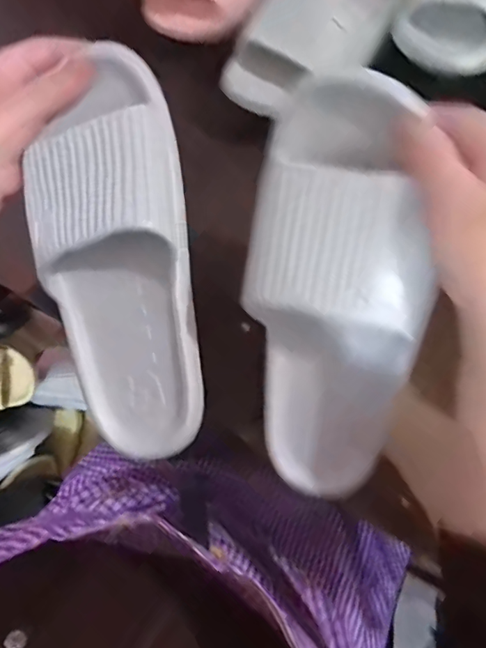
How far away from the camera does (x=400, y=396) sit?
0.31 meters

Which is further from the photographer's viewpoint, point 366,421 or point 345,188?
point 366,421

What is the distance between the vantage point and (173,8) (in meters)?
0.51

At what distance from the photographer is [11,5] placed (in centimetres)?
65.5

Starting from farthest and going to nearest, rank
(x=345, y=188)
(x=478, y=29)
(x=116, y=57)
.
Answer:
(x=478, y=29)
(x=116, y=57)
(x=345, y=188)

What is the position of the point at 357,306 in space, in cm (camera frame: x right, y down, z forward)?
(6.6, -1.0, 27.2)

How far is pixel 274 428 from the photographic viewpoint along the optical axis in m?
0.35

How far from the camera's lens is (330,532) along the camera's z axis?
1.843 feet

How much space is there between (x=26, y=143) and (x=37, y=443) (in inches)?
23.89

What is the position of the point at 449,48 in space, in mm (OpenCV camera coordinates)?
(206, -274, 469)

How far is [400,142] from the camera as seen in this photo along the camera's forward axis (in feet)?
0.89

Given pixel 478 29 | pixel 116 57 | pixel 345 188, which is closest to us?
pixel 345 188

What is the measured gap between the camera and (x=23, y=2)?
66.4 centimetres

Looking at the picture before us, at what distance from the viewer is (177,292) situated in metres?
0.34

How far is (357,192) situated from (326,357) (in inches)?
4.45

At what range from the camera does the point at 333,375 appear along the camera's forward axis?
327 mm

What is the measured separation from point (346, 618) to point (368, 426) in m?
0.29

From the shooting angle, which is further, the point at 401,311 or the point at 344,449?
the point at 344,449

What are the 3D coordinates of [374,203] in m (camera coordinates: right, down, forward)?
(0.075, -0.069, 0.267)

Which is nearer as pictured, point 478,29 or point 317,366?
point 317,366

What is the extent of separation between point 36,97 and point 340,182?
0.21 meters

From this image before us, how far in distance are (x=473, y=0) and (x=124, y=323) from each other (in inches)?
18.31

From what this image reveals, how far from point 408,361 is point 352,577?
1.116 ft
